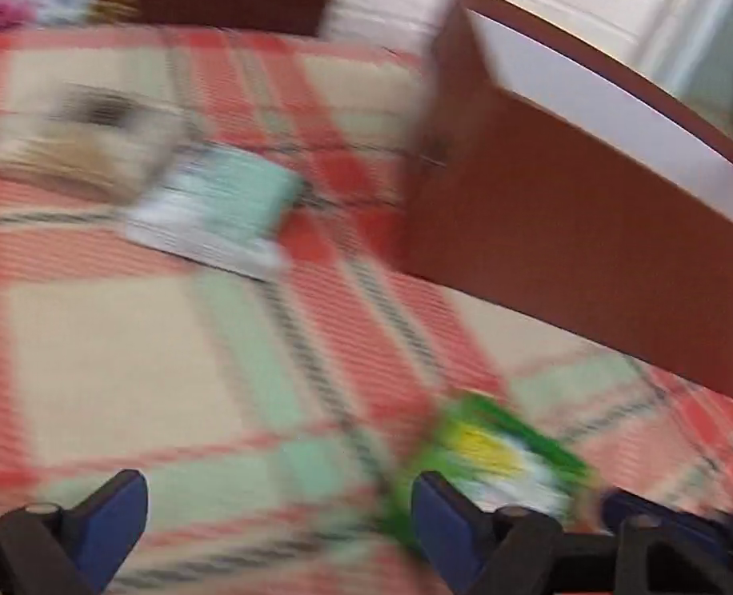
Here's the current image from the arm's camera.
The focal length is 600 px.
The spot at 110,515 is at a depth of 10 cm.
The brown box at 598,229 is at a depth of 25 cm.
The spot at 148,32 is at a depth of 37 cm.
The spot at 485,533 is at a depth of 10 cm.
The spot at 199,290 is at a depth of 23 cm.
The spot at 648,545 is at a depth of 8 cm.
